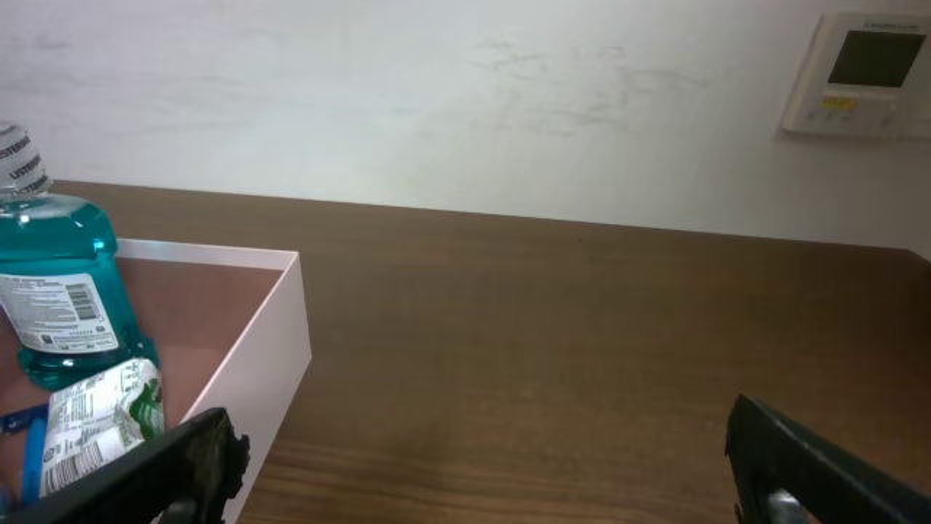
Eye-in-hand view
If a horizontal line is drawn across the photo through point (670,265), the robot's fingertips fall below it.
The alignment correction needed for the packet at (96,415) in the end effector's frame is 20.5 cm to the left and 11.7 cm down.
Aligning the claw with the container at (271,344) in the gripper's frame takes 11.3 cm to the left and 8.9 cm down.
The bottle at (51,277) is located 28.7 cm from the end effector's fingertips.
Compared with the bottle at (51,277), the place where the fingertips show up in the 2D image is lower.
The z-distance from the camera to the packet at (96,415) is 26.2 cm.
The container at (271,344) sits 21.5 cm from the gripper's fingertips.
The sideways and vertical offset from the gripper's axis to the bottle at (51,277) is 23.2 cm to the left and 4.7 cm down.
